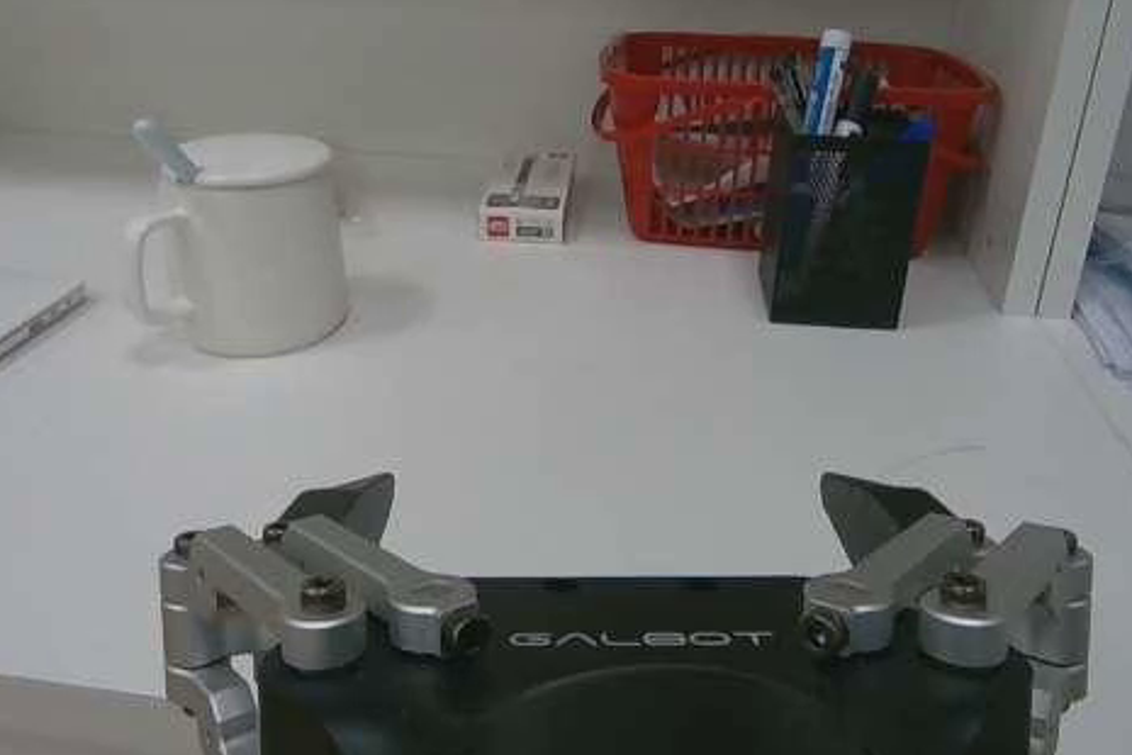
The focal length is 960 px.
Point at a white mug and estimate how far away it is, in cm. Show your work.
Location: (249, 244)
Edge pixels: (229, 357), (250, 132)
Apparent size = √((250 - 229)² + (357 - 132)²) = 226 px
Real size ≈ 11.9 cm
Distance = focal length × real size / apparent size = 960 × 11.9 / 226 = 50.5 cm
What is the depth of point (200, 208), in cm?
46.2
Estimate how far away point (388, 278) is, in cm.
58.9
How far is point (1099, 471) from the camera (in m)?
0.415
